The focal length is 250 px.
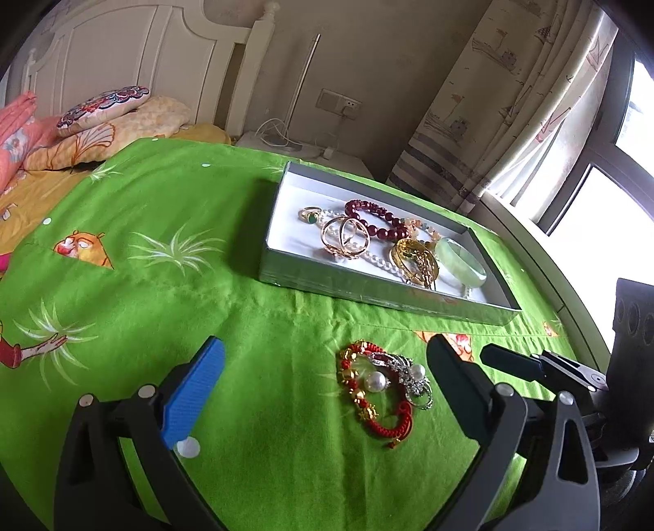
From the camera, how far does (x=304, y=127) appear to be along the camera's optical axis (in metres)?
0.917

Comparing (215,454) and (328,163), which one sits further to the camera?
(328,163)

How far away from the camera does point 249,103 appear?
78.8cm

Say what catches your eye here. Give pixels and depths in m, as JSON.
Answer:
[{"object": "worktop", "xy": [254, 409], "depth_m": 0.115}]

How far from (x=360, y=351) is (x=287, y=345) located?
0.048 meters

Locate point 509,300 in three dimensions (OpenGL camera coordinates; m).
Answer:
(0.229, -0.039, -0.251)

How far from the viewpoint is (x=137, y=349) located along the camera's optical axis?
10.8 cm

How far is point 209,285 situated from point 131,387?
87 millimetres

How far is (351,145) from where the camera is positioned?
3.272ft

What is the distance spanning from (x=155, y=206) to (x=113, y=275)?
0.293 feet

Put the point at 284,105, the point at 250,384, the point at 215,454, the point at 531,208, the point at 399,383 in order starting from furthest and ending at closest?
the point at 284,105, the point at 531,208, the point at 399,383, the point at 250,384, the point at 215,454

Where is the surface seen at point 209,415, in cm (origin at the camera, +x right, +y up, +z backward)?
(-5.9, -7.5, -10.3)

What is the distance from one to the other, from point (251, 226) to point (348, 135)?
92.9cm

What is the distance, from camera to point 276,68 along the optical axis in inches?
28.54

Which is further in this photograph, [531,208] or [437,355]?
[531,208]

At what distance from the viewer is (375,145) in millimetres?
1005

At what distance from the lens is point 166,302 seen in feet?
0.451

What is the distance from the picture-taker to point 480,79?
53.3 cm
